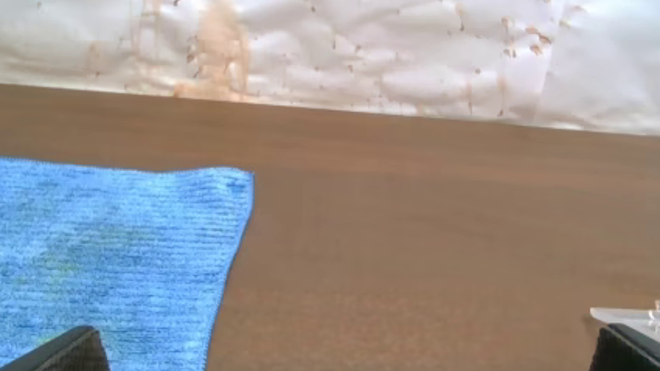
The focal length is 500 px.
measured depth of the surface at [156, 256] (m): 0.364
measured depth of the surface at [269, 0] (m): 0.566
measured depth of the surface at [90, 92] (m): 0.607
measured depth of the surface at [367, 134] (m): 0.573
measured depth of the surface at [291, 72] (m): 0.605
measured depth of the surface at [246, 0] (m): 0.566
